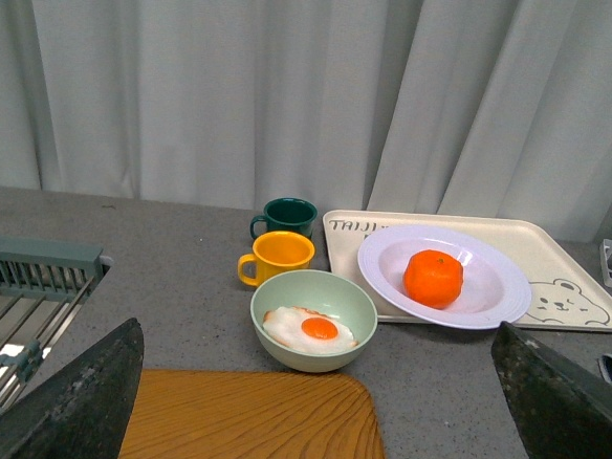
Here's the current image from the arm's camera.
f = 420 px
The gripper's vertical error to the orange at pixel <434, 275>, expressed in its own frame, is 206 mm down.
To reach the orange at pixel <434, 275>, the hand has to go right.
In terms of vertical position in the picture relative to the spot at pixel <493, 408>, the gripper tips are further up.
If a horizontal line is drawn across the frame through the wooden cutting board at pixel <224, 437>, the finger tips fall above it.
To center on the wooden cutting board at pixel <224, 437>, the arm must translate left.
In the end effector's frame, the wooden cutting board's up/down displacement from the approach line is 250 mm down.
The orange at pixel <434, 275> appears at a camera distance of 510 mm.
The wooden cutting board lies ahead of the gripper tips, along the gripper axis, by 157 mm.
